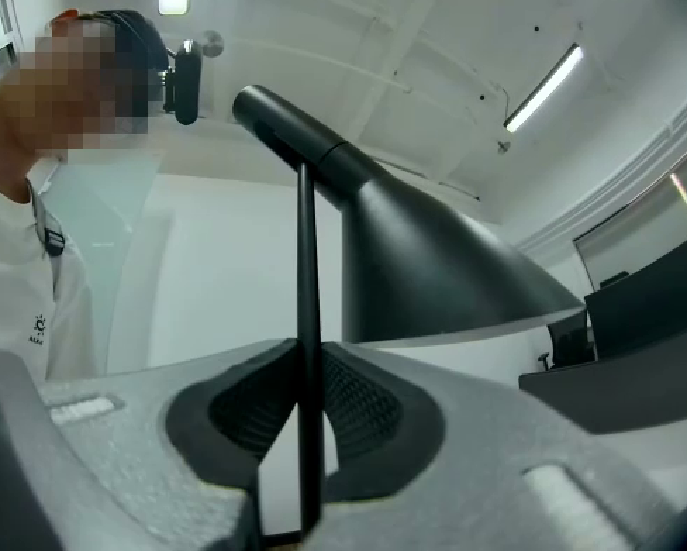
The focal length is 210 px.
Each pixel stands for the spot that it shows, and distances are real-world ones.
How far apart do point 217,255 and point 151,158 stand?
79.2 cm

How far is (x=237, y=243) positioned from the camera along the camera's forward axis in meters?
1.33

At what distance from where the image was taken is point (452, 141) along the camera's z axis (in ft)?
8.58

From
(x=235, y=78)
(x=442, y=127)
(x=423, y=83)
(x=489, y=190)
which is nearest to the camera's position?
(x=235, y=78)

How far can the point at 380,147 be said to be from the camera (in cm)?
264.9

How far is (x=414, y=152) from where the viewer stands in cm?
278.6

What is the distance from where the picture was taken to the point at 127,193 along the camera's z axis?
758 mm

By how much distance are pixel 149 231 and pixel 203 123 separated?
5.481 feet

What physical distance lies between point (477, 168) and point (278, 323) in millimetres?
3881

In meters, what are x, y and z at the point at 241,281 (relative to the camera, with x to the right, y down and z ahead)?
(-0.650, 0.051, 1.270)

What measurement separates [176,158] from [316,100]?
1669mm

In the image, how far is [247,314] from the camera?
1.23 m

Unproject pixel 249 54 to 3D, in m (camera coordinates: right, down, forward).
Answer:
(-0.825, -2.128, 1.252)

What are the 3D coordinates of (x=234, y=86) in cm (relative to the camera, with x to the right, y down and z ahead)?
(-110.7, -200.7, 152.7)

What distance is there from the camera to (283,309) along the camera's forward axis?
132.5 cm

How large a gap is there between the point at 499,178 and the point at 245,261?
14.266 feet

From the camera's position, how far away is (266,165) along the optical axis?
1882 millimetres

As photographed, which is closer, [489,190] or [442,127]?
[442,127]

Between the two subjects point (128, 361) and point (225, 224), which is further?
point (225, 224)

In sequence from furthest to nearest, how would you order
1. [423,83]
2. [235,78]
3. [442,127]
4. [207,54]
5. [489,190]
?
1. [489,190]
2. [442,127]
3. [423,83]
4. [235,78]
5. [207,54]

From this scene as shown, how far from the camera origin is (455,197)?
10.870ft

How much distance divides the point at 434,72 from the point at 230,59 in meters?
2.22

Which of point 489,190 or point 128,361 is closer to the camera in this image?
point 128,361
